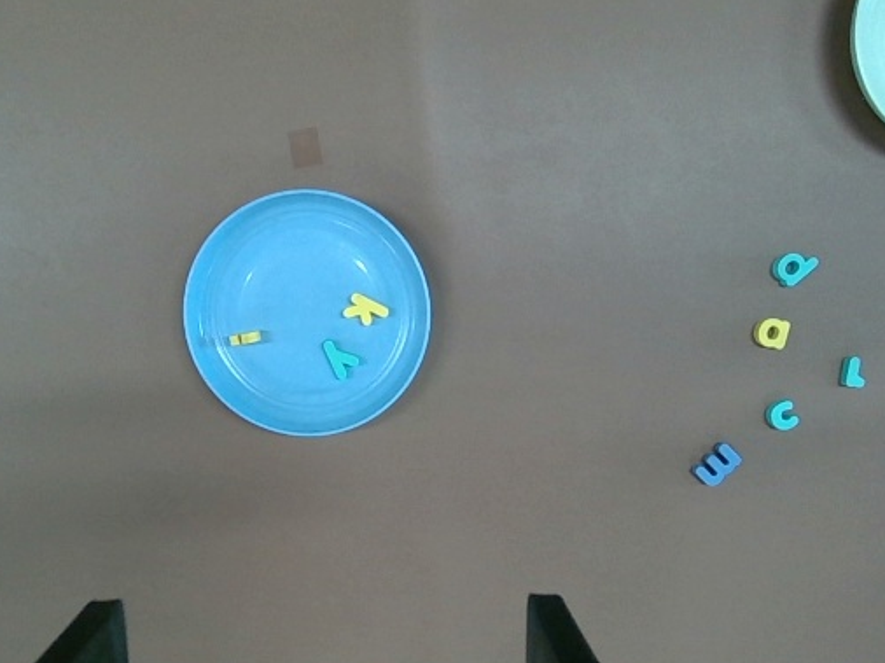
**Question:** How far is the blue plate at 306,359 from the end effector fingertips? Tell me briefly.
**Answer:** approx 40.7 centimetres

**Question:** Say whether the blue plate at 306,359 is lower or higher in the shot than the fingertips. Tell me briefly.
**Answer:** The blue plate at 306,359 is higher in the shot.

